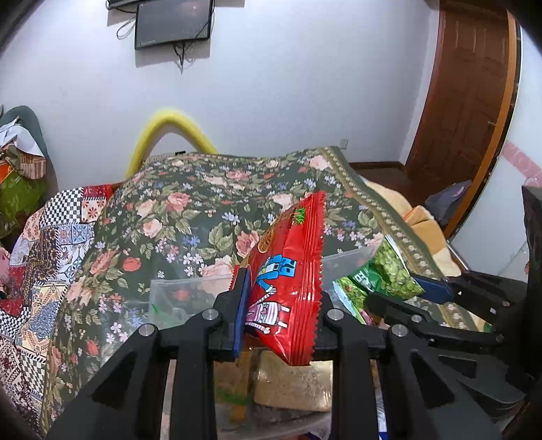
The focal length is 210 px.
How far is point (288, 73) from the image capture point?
1076 mm

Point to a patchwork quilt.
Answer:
(40, 256)

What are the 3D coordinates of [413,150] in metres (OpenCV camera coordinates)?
(1.417, -0.699, 1.708)

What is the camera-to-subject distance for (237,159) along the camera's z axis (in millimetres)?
627

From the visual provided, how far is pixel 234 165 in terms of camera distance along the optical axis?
582 millimetres

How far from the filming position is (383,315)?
0.121m

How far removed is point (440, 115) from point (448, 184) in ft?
2.085

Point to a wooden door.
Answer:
(465, 99)

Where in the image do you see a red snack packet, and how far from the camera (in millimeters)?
(291,273), 83 millimeters

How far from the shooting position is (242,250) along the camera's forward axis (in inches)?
11.73

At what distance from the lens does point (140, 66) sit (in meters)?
0.756

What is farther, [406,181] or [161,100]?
[406,181]

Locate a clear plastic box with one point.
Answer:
(190,290)

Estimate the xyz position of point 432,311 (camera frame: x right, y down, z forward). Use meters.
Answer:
(0.231, 0.132, 0.222)

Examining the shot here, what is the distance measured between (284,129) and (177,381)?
146.1cm

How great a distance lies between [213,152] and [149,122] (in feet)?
1.476

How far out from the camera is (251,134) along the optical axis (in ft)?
4.231

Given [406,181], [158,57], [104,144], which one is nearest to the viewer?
[158,57]

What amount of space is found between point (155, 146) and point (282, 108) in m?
0.820

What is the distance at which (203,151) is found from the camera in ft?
4.012

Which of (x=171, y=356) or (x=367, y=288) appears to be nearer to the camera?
(x=171, y=356)

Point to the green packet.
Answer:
[385,277]
